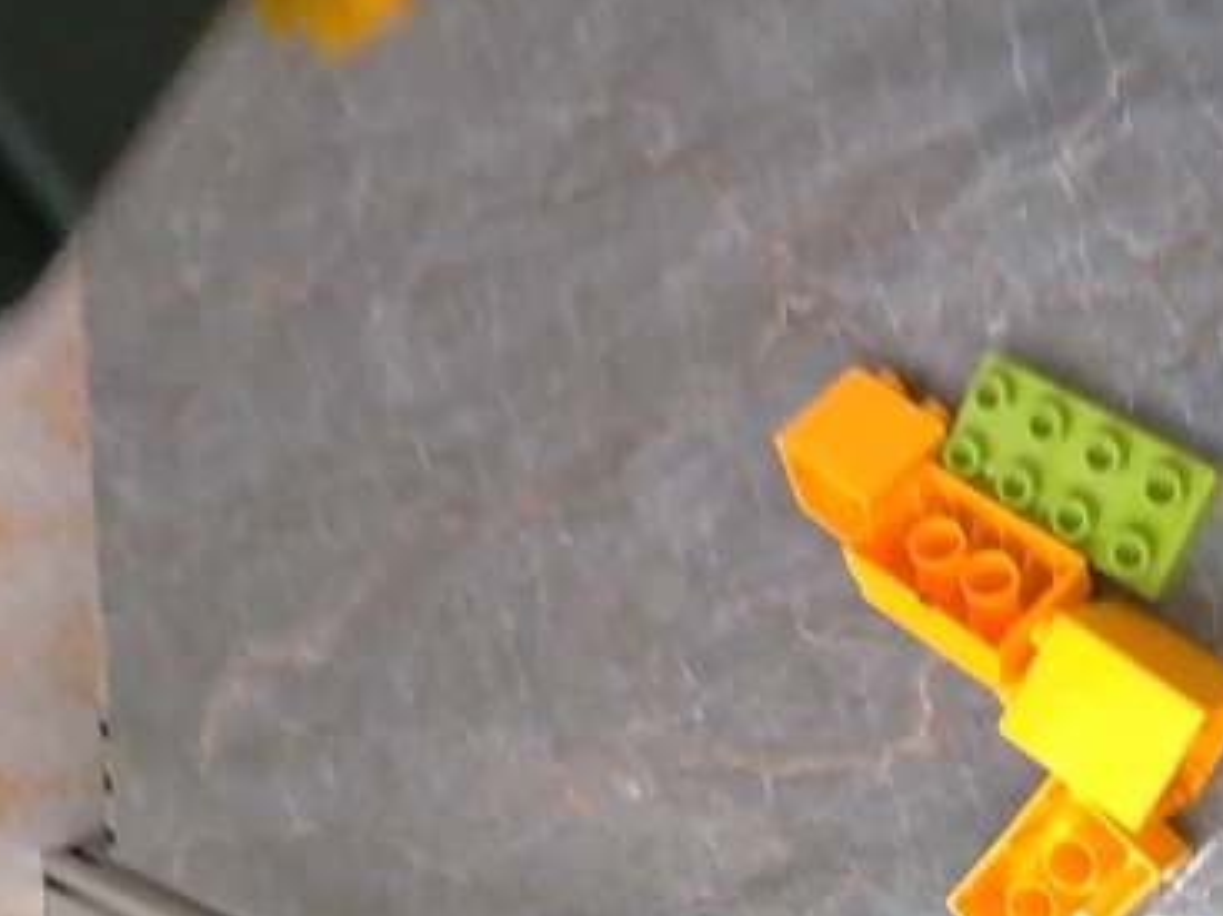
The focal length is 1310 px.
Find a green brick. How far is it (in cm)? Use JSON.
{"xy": [1034, 444], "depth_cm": 30.3}
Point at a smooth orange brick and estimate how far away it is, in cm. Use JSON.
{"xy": [1064, 877], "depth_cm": 29.5}
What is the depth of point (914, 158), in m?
0.33
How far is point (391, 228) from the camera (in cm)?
46.6
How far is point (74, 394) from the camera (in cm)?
71.0
